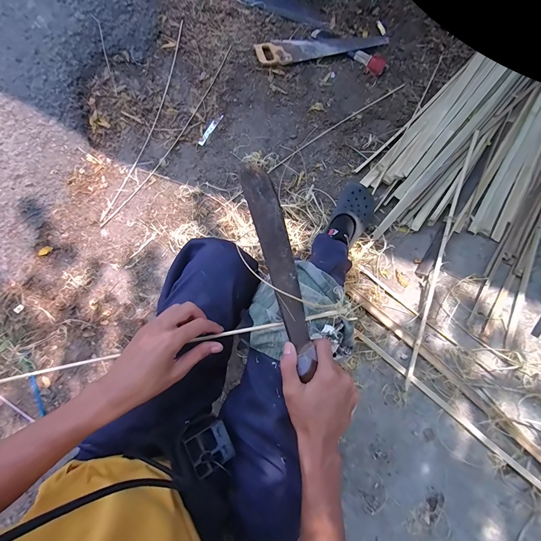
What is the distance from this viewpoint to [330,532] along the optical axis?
1.082 feet

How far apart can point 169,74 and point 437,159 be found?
3.507 ft

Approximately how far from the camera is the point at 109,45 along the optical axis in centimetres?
112.1

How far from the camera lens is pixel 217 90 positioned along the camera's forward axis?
114.0cm

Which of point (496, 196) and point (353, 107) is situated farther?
point (353, 107)

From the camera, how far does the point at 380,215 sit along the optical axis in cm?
100.6

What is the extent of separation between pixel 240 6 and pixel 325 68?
465 millimetres

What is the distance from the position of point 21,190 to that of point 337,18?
1.362 meters

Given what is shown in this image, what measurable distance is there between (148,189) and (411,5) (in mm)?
1232

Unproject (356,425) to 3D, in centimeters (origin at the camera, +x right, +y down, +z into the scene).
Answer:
(24.0, 43.4, 80.8)

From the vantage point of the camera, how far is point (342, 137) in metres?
1.089

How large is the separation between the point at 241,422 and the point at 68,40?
147.7 centimetres

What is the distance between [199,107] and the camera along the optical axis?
111.8 cm

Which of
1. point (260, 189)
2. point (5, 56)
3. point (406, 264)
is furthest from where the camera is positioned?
point (5, 56)

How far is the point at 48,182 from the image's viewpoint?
98.1 centimetres

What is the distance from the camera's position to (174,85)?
3.739 ft

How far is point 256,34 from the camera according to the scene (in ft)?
3.943

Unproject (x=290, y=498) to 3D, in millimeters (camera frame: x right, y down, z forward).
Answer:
(27, 318, 402)

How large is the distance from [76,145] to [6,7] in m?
0.707

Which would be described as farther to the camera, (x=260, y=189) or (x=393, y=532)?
(x=393, y=532)

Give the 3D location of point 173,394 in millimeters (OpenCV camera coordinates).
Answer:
(-157, 201, 468)

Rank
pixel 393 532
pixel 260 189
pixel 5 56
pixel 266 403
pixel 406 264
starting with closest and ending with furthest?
pixel 260 189, pixel 266 403, pixel 393 532, pixel 406 264, pixel 5 56

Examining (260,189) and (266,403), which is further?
(266,403)
